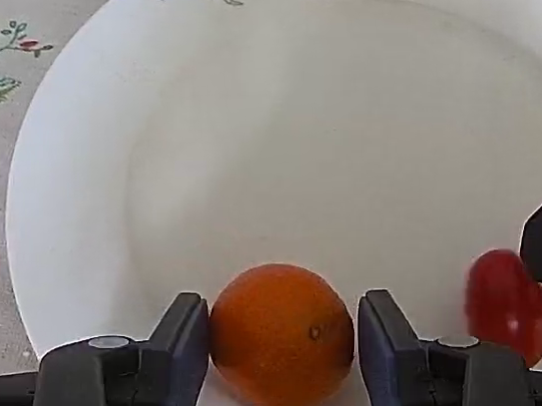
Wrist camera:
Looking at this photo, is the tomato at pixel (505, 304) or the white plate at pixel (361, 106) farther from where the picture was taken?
The white plate
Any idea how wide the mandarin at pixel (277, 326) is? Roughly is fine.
Around 30 mm
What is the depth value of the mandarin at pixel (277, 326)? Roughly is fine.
Around 139 mm
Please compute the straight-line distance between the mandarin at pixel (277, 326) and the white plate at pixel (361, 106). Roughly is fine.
Around 106 mm
